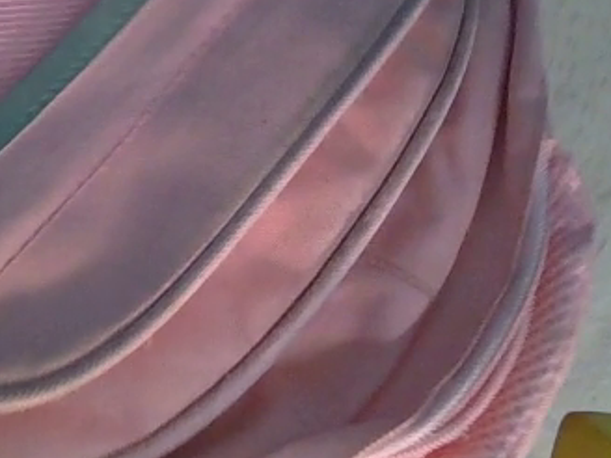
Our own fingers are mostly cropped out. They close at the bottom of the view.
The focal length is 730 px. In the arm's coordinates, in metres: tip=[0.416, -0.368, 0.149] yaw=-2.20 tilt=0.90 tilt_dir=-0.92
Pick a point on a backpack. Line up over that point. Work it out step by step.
Backpack: pixel (84, 90)
Spot straight below the gripper: (115, 456)
Offset right in the image ≈ -0.015 m
Offset up in the image ≈ 0.077 m
Image right, in the arm's axes = (cos(yaw), sin(yaw)) = (cos(-2.20), sin(-2.20)) = (-0.589, -0.808)
Image up, in the arm's axes = (-sin(yaw), cos(yaw)) = (0.808, -0.589)
Move = offset right * image right + offset up * image up = -0.015 * (-0.589, -0.808) + 0.077 * (0.808, -0.589) = (0.071, -0.033) m
New position = tip + move = (0.416, -0.368) + (0.071, -0.033) = (0.487, -0.401) m
Length of the move = sqrt(0.071^2 + (-0.033)^2) = 0.078 m
Lined up before moving (within 0.02 m)? 0.078 >= 0.02, so no
